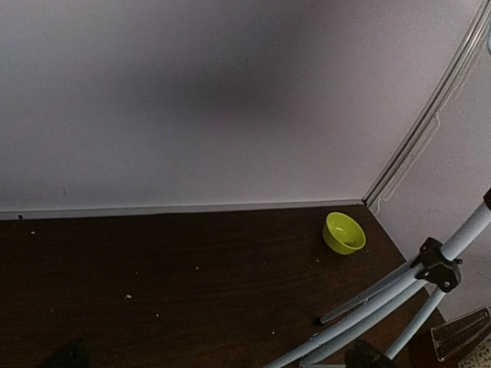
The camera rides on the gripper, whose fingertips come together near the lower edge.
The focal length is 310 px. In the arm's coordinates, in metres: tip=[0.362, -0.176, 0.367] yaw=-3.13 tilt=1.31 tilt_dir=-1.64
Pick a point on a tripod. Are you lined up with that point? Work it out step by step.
Tripod: at (436, 267)
Spot straight below the gripper: below the picture
Gap right in the picture: about 0.234 m
Gap up in the picture: about 0.112 m
Picture right, in the arm's axes = (cos(yaw), sin(yaw)) = (cos(-3.13), sin(-3.13)) = (-1.000, -0.012)
Picture up, in the arm's axes = (-sin(yaw), cos(yaw)) = (0.012, -1.000)
Move = gap right * picture right + gap up * picture up = 0.234 * (-1.000, -0.012) + 0.112 * (0.012, -1.000) = (-0.233, -0.115) m
Target = tip + move = (0.362, -0.176) + (-0.233, -0.115) = (0.129, -0.291) m
Length of the move = sqrt((-0.233)^2 + (-0.115)^2) = 0.260 m
Lined up (within 0.02 m)? 0.260 >= 0.02, so no
